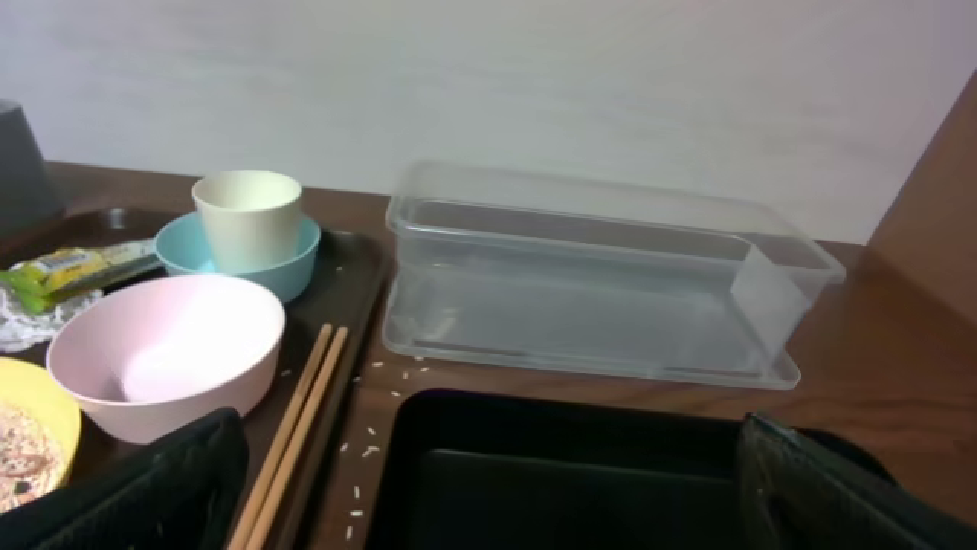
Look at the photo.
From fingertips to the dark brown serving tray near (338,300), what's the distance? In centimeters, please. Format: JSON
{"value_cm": 33.3}
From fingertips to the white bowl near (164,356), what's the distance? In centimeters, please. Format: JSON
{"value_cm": 30.1}
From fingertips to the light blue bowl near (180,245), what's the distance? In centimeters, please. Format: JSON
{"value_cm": 37.6}
